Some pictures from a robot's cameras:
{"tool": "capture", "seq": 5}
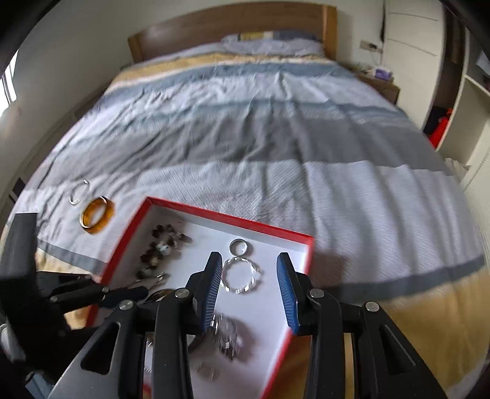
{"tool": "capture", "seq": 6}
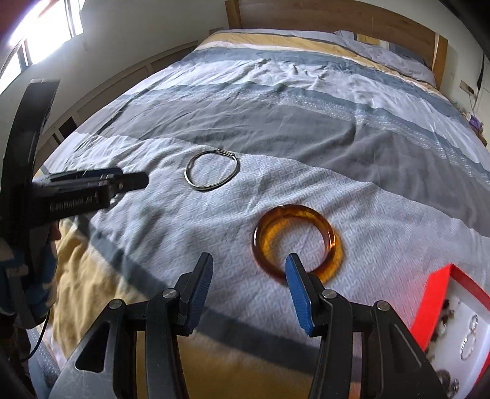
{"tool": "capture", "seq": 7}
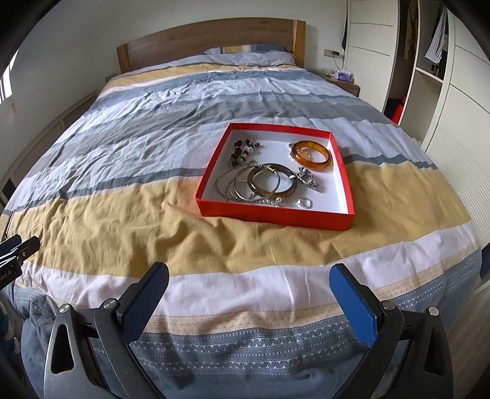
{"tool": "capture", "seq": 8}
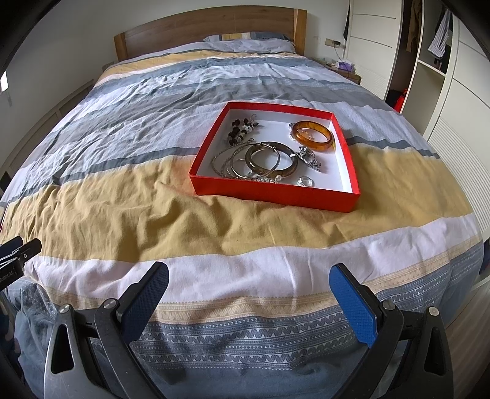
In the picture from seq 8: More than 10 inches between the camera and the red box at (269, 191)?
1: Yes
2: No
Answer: 2
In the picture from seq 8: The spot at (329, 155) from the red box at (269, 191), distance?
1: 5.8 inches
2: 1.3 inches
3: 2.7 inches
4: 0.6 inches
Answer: 1
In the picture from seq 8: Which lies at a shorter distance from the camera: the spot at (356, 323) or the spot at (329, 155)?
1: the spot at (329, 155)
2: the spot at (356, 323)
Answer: 2
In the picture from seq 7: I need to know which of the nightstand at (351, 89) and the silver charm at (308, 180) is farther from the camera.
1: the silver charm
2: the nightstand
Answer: 2
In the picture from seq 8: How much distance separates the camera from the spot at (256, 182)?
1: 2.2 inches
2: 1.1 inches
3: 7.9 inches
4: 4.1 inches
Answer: 3
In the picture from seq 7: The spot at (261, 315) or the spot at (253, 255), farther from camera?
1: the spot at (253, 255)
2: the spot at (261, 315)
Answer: 1
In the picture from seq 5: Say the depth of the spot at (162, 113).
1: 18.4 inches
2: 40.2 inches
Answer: 1
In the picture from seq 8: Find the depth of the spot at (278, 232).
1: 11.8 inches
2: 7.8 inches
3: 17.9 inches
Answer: 2
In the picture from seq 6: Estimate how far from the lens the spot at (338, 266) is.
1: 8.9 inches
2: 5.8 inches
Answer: 2
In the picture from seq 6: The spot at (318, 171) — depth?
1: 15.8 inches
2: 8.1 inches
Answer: 2
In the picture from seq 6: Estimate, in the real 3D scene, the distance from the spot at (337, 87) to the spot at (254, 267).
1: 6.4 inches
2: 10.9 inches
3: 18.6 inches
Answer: 3
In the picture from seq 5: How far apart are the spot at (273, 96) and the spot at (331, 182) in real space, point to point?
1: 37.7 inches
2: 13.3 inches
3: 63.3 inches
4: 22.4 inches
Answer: 2
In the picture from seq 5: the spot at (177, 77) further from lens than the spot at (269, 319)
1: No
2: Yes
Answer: 2
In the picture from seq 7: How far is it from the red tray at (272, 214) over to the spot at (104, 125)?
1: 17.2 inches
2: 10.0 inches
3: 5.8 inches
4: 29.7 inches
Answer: 4
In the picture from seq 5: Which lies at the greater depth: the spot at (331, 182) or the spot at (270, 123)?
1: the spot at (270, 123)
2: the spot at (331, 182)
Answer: 1
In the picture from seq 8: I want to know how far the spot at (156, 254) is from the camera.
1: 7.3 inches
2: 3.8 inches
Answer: 1
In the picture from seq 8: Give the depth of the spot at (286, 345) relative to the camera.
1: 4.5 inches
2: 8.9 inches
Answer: 1
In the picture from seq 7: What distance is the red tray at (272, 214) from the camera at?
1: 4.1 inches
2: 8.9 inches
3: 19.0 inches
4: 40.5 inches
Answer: 2
